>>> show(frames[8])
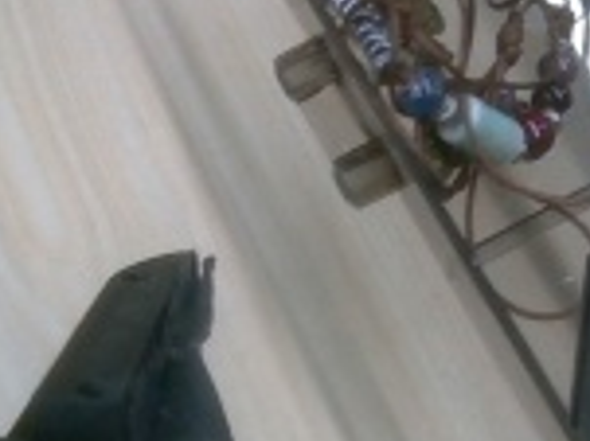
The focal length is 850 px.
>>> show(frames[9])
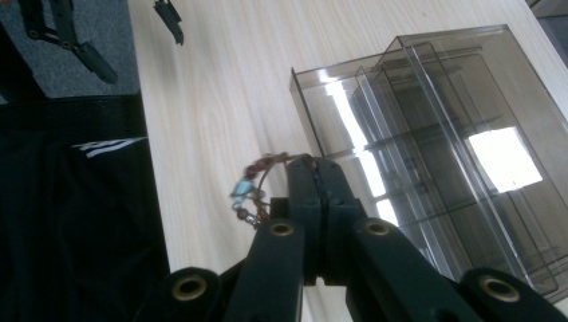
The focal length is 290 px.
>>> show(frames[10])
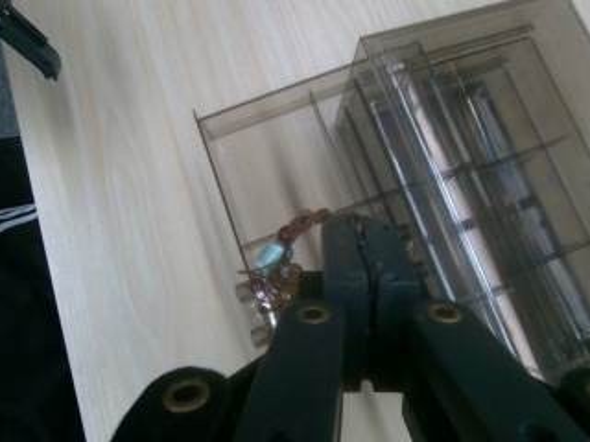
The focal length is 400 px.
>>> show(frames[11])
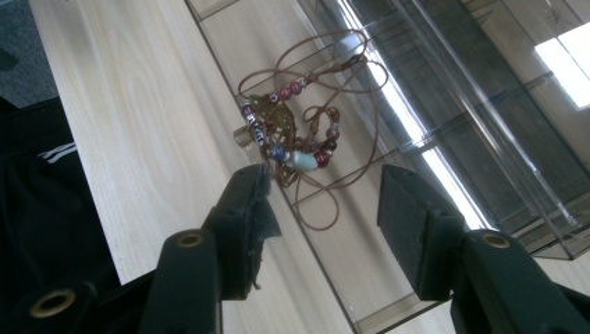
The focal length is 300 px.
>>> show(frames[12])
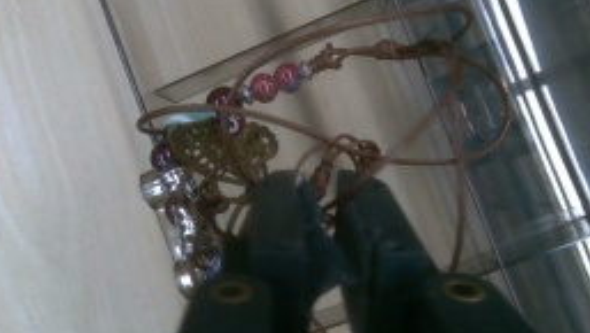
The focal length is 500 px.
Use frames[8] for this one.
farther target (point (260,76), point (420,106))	point (260,76)
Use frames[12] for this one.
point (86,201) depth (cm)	20.4
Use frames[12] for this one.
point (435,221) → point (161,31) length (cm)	13.7
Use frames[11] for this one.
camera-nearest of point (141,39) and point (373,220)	point (373,220)
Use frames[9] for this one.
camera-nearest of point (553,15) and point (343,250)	point (343,250)
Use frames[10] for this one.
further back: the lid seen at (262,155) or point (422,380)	lid seen at (262,155)
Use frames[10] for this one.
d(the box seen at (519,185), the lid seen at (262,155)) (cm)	19.7
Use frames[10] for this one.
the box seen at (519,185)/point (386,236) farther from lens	box seen at (519,185)
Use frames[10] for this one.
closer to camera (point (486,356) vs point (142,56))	point (486,356)
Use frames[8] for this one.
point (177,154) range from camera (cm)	24.5
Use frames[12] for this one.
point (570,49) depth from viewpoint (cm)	20.4
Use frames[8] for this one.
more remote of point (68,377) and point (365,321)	point (365,321)
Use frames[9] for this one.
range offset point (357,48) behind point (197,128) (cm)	6.9
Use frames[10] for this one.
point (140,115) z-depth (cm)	31.2
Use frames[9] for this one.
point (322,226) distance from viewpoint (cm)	8.4
